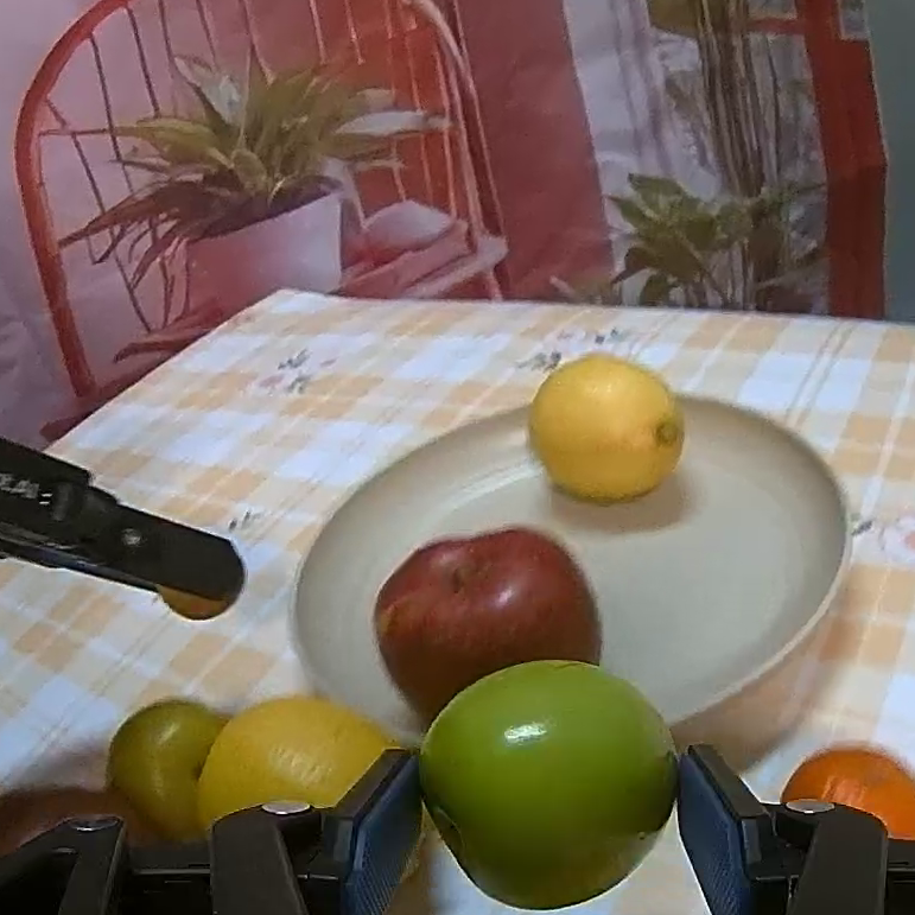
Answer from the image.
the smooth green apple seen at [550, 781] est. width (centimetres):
4.0
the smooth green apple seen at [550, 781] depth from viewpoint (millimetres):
128
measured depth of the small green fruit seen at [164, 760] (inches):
9.2
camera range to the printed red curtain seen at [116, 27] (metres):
0.560
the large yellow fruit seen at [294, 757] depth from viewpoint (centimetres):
21.1
